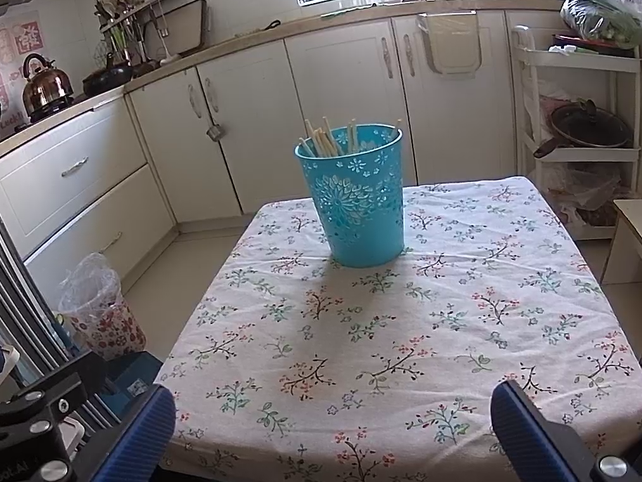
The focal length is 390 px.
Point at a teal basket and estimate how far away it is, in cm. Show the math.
Pixel: (357, 193)
Edges: (317, 211), (401, 184)
Size in the image = √((401 − 317)² + (211 − 184)²) = 88 px
True size ≈ 10.9 cm
Depth = focal length × true size / size in the image = 390 × 10.9 / 88 = 48.3 cm
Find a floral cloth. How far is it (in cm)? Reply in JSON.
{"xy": [321, 379], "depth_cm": 36.8}
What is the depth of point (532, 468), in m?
0.083
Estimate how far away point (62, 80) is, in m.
1.209
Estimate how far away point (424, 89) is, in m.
1.160
